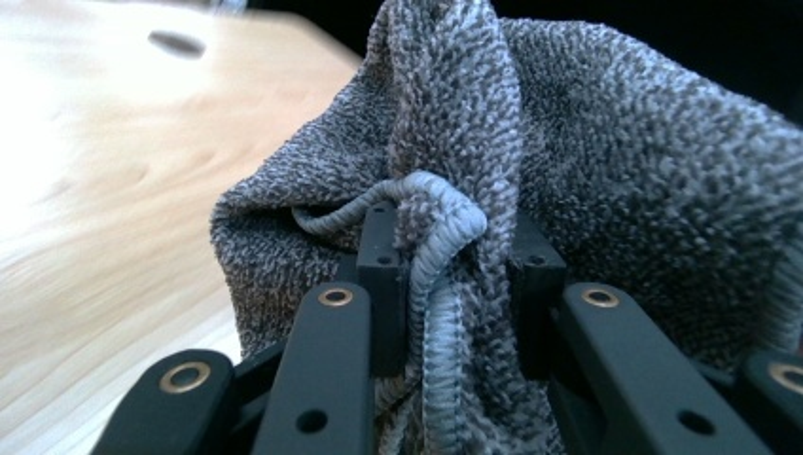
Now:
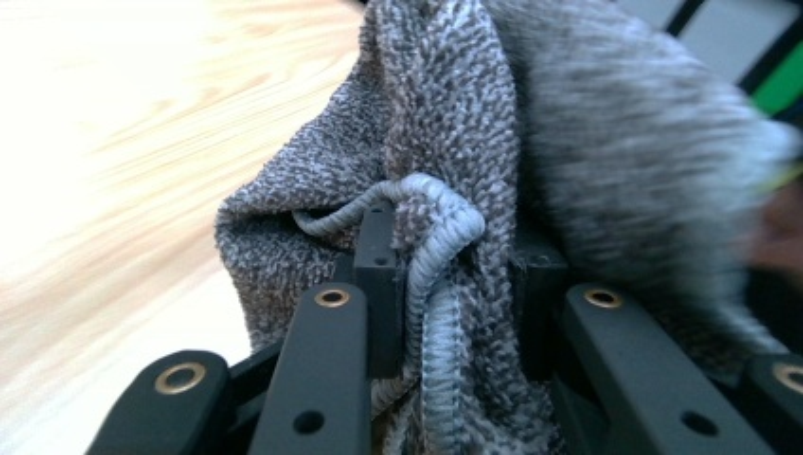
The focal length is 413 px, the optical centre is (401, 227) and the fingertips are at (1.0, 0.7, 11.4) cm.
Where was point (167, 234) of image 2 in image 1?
[170, 257]
